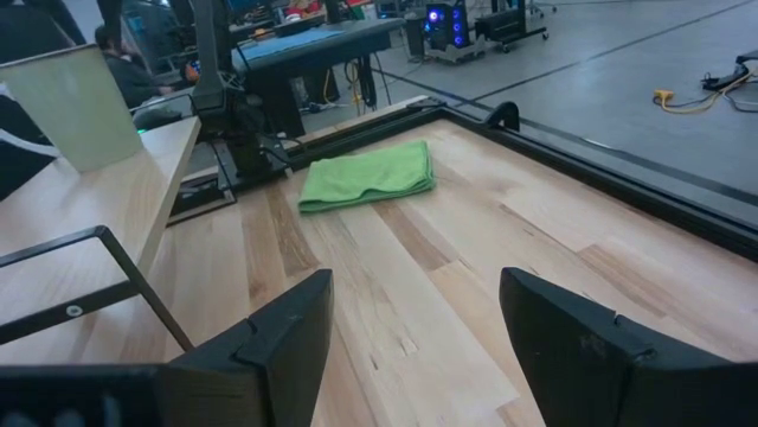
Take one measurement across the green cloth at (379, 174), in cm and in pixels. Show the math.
Physical span ≈ 18.9 cm
Edges: (302, 190), (430, 164)
Span in pixels = √((430 − 302)² + (190 − 164)²) = 131 px
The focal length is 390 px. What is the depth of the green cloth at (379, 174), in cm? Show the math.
Depth = focal length × physical span ÷ span in pixels = 390 × 18.9 ÷ 131 = 56.3 cm
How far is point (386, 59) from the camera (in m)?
5.343
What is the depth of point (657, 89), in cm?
266.7
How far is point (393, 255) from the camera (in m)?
0.420
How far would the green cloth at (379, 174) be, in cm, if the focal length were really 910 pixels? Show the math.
Depth = focal length × physical span ÷ span in pixels = 910 × 18.9 ÷ 131 = 131.3 cm
